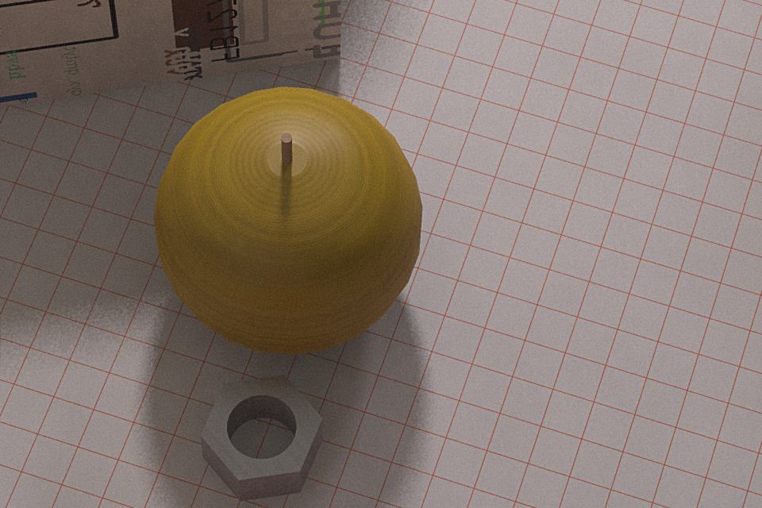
Give me the direct distance from the nut at <255, 406> to the surface at <246, 168>. Use m. A rough figure will do. Digits only.
Answer: 0.06
the depth at the nut at <255, 406>? Use m. A rough figure will do. Digits only.
Answer: 0.64
Find the real distance, not the image one, between the surface at <637, 194> and the surface at <0, 480>. Use m. A rough figure will do. Digits only.
Answer: 0.18
What's the range from the camera to the surface at <268, 384>? Use m. A rough figure will do. Digits only.
Answer: 0.64
